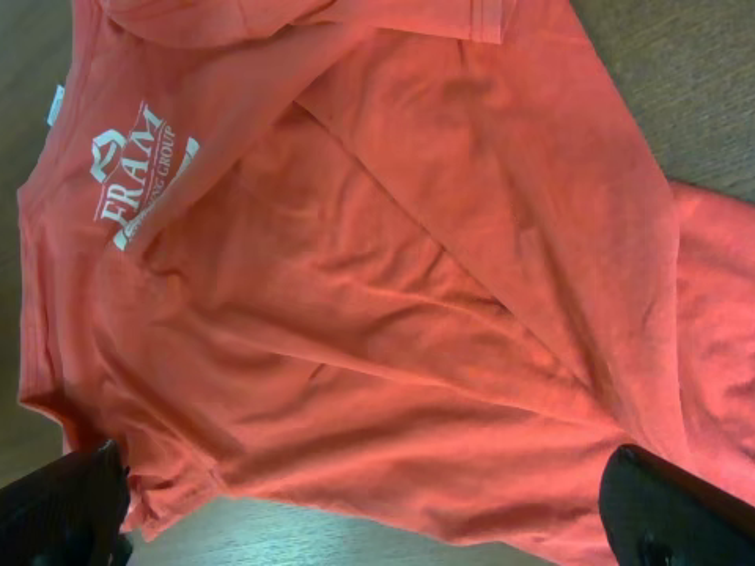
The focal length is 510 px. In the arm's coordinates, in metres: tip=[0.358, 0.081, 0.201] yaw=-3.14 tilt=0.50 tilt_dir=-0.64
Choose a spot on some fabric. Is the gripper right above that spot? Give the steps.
Fabric: at (387, 293)
Where the gripper would land: (514, 297)
Error right in the picture ≈ -0.076 m
Error up in the picture ≈ -0.003 m
Picture right, in the arm's axes = (cos(yaw), sin(yaw)) = (cos(-3.14), sin(-3.14)) = (-1.000, -0.002)
Picture up, in the arm's axes = (-sin(yaw), cos(yaw)) = (0.002, -1.000)
Move = error right × picture right + error up × picture up = -0.076 × (-1.000, -0.002) + (-0.003) × (0.002, -1.000) = (0.076, 0.003) m
New position = tip + move = (0.358, 0.081) + (0.076, 0.003) = (0.434, 0.084) m
Length of the move = √(0.076² + 0.003²) = 0.076 m
Lined up (within 0.02 m)? 0.076 ≥ 0.02, so no
